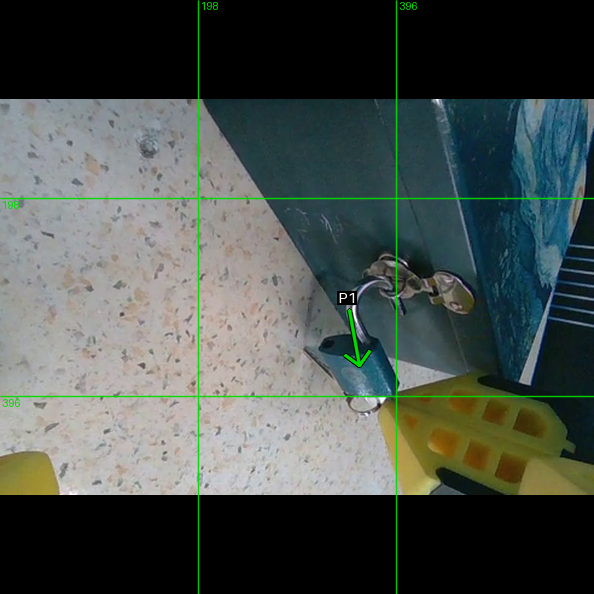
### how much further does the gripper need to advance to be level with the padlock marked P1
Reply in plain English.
The along-axis distance from the fingertips to the padlock marked P1 works out to 3.1 inches.

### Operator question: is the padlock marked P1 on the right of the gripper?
yes

